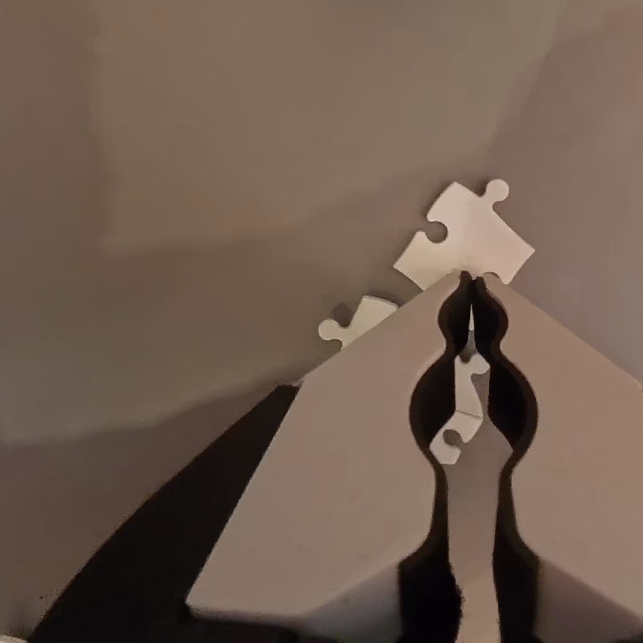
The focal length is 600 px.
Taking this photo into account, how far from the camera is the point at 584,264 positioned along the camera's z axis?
0.143 meters

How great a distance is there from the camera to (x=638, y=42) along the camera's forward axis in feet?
0.420

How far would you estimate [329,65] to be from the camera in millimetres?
152

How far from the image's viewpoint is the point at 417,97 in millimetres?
147

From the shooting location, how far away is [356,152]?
6.09 inches

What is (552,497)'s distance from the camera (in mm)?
72

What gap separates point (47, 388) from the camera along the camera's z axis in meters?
0.196

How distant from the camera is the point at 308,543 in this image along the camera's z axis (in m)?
0.073
